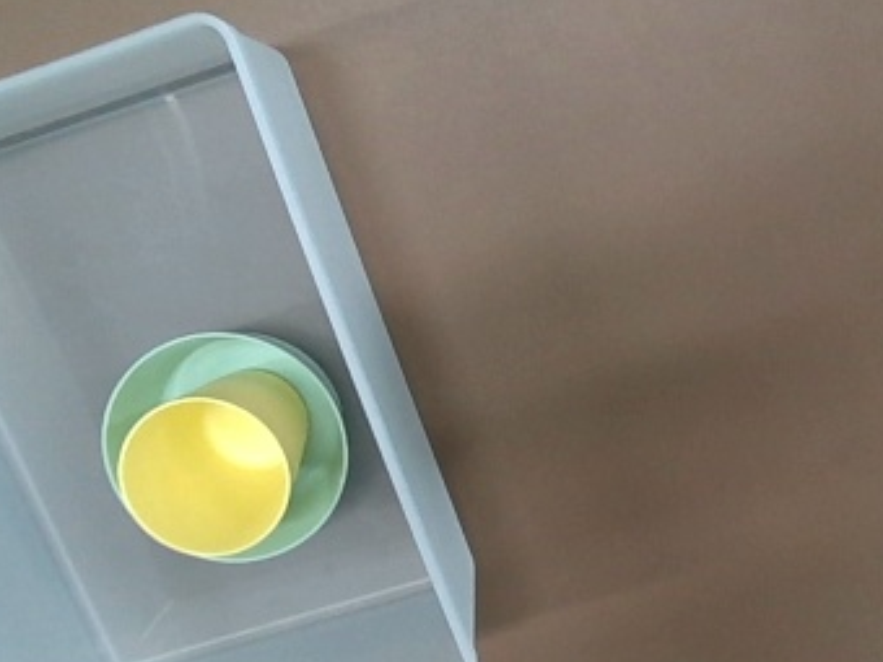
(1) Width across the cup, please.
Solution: I'd say 3.5 inches.
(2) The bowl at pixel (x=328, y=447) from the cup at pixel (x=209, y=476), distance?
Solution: It's about 2.8 inches.
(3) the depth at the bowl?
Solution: I'd say 20.8 inches.
